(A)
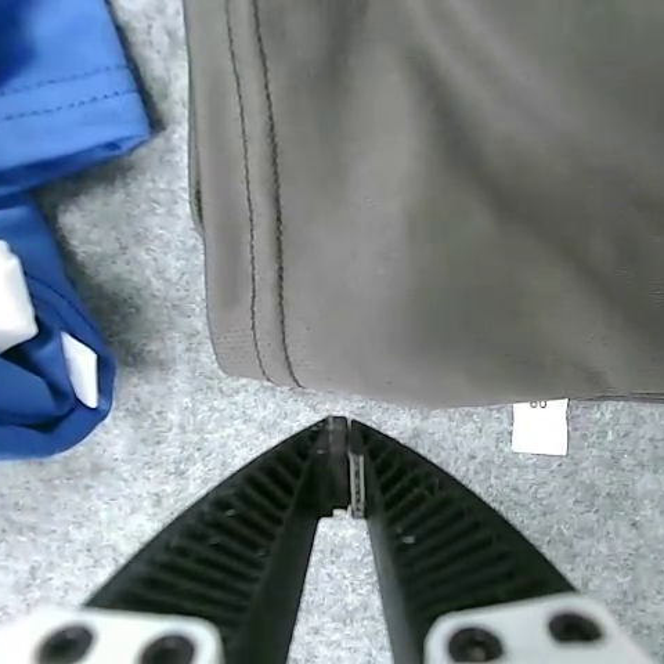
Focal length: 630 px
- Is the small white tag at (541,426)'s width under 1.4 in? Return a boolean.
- True
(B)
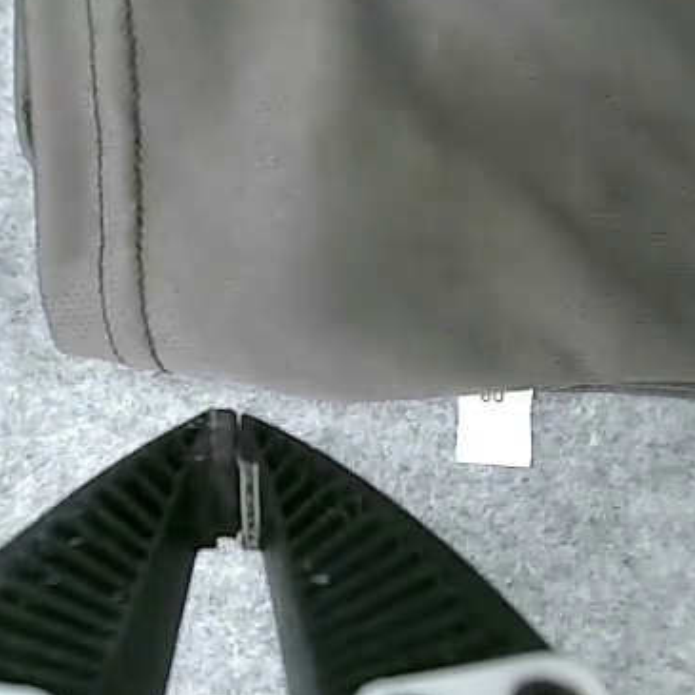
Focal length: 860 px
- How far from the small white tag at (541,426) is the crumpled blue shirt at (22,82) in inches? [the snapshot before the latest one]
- 6.2 in.
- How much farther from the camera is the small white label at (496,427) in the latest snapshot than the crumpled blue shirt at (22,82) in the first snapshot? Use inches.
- 1.6 in.
